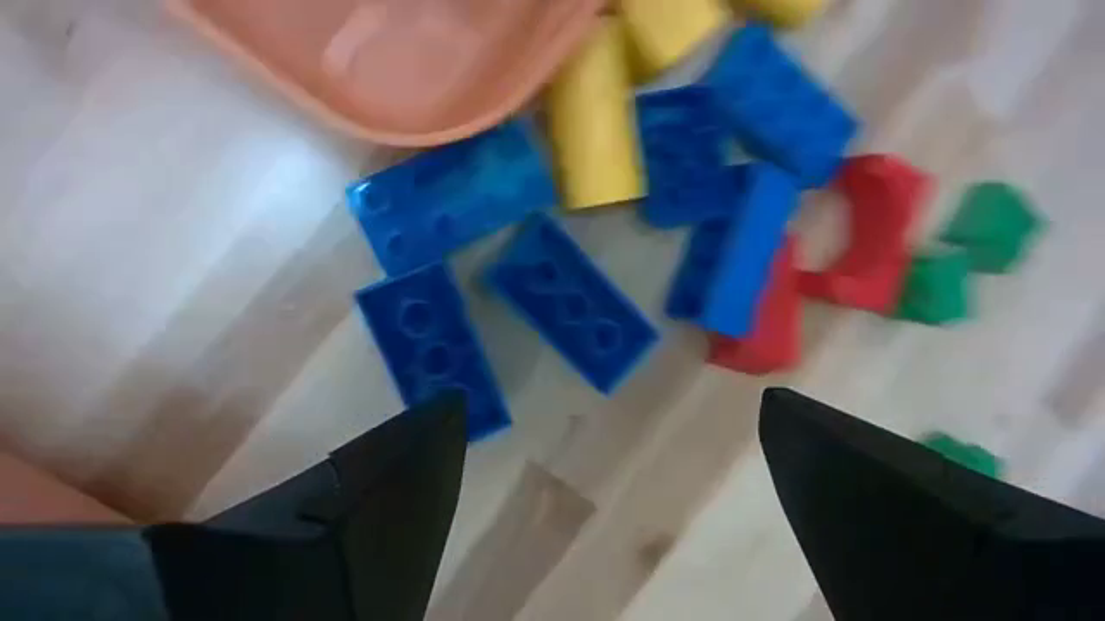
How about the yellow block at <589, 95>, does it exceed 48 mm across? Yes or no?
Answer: no
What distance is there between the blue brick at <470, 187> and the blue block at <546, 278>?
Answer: Straight line: 40 mm.
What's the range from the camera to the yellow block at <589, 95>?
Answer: It's 180 mm away.
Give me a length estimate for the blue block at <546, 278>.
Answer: I make the blue block at <546, 278> about 63 mm.
